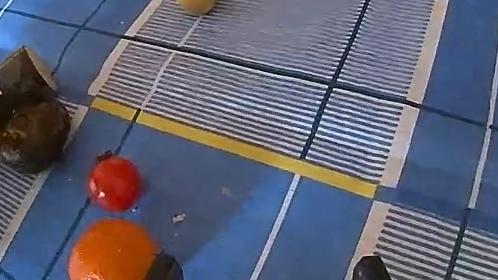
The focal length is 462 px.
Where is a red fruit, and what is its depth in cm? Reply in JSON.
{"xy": [114, 183], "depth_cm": 20.2}
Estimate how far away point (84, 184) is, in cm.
22.7
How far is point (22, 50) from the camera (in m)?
0.237
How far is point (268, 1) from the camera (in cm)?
26.5
